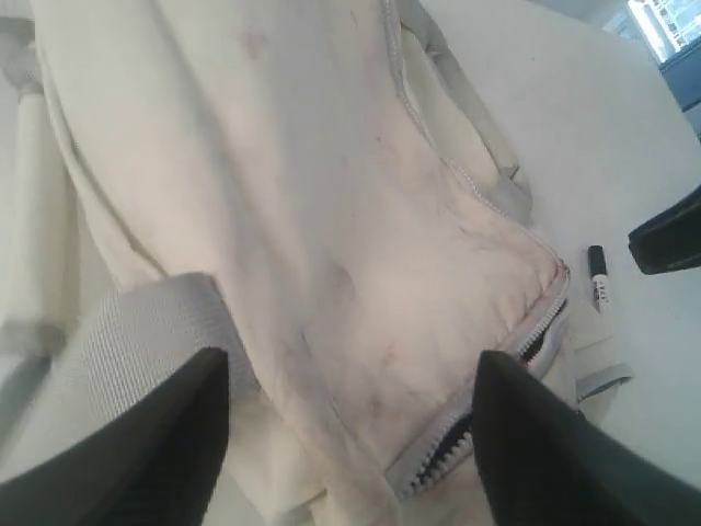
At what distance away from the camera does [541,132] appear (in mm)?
575

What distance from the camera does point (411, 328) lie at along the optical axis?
237 millimetres

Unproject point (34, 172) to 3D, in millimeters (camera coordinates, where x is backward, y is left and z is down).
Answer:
(-290, 167, -35)

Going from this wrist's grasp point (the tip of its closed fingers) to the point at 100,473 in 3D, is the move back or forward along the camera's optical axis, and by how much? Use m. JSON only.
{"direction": "back", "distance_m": 0.050}

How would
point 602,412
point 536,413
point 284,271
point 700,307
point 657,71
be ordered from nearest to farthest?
point 536,413 → point 284,271 → point 602,412 → point 700,307 → point 657,71

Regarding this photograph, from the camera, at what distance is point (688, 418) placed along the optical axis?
0.480 metres

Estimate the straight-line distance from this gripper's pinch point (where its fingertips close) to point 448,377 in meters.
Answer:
0.122

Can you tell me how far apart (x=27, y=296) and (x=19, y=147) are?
0.091m

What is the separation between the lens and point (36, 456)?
151mm

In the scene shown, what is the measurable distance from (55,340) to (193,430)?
0.645 feet

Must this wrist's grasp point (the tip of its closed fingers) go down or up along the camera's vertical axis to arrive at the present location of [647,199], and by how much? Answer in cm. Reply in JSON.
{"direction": "up", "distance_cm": 7.7}

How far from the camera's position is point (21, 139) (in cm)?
29.9

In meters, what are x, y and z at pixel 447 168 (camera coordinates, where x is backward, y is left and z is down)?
(-0.305, -0.056, -0.040)

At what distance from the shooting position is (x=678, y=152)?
74.2cm

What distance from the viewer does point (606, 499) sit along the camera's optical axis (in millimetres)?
67

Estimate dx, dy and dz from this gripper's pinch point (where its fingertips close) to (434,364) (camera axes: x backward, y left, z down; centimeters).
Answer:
(-11.3, -3.5, 2.2)

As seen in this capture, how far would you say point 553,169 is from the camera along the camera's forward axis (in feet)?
1.808

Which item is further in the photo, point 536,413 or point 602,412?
point 602,412

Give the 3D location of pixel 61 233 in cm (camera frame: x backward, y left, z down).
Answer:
(-27.9, 14.7, -0.3)

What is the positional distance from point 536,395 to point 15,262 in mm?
261

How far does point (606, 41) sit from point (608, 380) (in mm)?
571

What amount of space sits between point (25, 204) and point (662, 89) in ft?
2.852

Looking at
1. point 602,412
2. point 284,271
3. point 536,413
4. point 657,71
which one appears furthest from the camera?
point 657,71

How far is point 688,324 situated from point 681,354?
4.4 centimetres

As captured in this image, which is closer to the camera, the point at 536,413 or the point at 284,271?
the point at 536,413

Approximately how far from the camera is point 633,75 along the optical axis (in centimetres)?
79.2

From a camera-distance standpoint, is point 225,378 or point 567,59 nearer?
point 225,378
